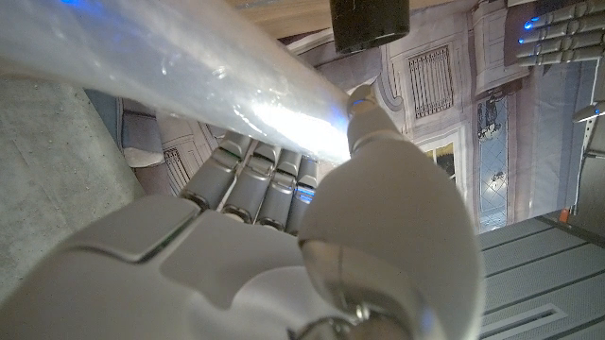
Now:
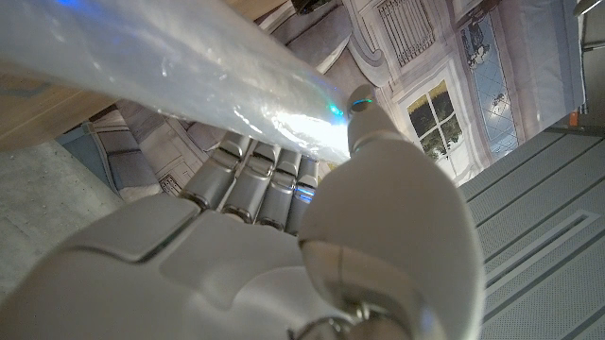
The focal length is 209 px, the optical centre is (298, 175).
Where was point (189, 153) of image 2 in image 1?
[200, 134]
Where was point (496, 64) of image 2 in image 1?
[503, 144]
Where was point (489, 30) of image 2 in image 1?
[503, 111]
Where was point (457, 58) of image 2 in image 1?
[469, 127]
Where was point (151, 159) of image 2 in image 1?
[163, 128]
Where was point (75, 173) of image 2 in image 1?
[87, 119]
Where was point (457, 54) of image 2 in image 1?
[469, 123]
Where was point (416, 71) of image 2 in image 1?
[429, 127]
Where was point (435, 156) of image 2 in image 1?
hidden
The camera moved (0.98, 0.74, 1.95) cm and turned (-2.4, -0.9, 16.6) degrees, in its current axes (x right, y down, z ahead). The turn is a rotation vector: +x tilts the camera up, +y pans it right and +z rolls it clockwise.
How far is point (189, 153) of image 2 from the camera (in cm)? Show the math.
Match in image 1: (200, 134)
Lens distortion: small
With the camera's turn undone = (200, 134) rotated by (2.4, 0.9, -16.6) degrees = (194, 155)
Disparity in x = 194 - 189 = 5 px, too small to triangulate
Depth ≈ 61.3 cm
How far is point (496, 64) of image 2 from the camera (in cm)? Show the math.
Match in image 1: (503, 144)
Lens distortion: small, but non-square pixels can throw off triangulation
Depth ≈ 75.7 cm
